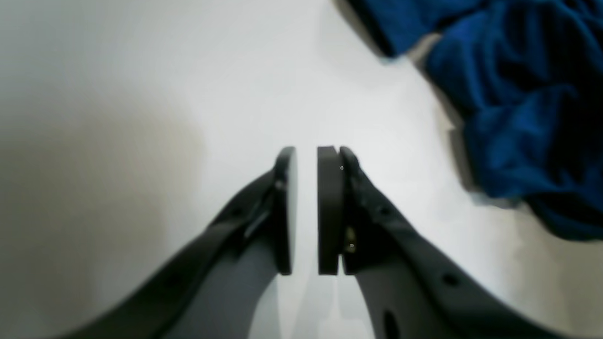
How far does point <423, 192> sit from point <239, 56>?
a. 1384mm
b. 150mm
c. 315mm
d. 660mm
b. 150mm

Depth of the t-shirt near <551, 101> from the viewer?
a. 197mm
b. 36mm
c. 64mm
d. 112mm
a. 197mm

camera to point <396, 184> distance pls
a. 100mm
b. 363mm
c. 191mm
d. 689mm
c. 191mm

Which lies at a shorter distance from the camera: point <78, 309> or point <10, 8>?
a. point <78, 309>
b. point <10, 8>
a. point <78, 309>

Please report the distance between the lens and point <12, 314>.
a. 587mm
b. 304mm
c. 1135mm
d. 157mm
d. 157mm

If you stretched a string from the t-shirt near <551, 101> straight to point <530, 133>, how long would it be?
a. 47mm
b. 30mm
b. 30mm

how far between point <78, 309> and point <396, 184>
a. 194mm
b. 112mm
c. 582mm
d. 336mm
a. 194mm

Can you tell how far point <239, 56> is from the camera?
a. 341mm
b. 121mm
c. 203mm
c. 203mm

